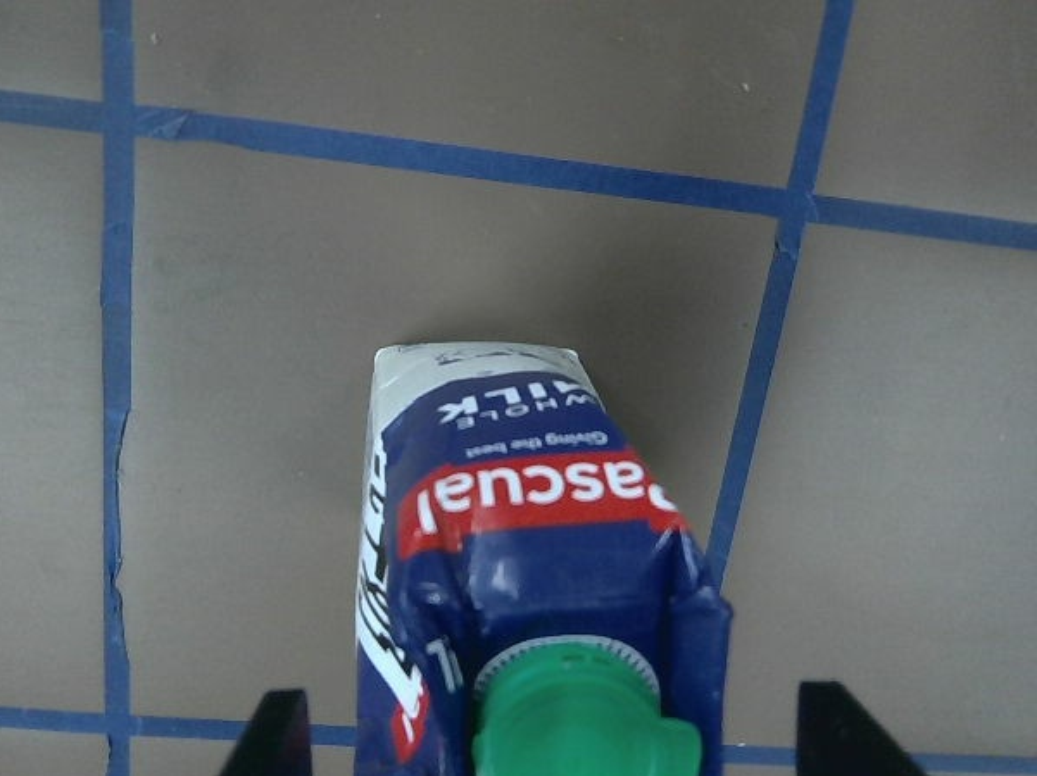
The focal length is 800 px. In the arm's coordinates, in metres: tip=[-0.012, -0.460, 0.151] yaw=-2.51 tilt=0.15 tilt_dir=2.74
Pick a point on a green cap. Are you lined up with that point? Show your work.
Green cap: pixel (587, 757)
Where the gripper would land: (488, 468)
Error right in the picture: about 0.001 m
Error up in the picture: about 0.014 m (measured in the arm's xy plane; from this camera angle, the point appears below the landing spot)
Picture right, in the arm's axes = (cos(yaw), sin(yaw)) = (cos(-2.51), sin(-2.51)) = (-0.807, -0.590)
Picture up, in the arm's axes = (-sin(yaw), cos(yaw)) = (0.590, -0.807)
Move = error right * picture right + error up * picture up = 0.001 * (-0.807, -0.590) + 0.014 * (0.590, -0.807) = (0.007, -0.012) m
Goal = tip + move = (-0.012, -0.460) + (0.007, -0.012) = (-0.005, -0.472) m
Distance to move = sqrt(0.007^2 + (-0.012)^2) = 0.014 m
Lined up (within 0.02 m)? 0.014 < 0.02, so yes
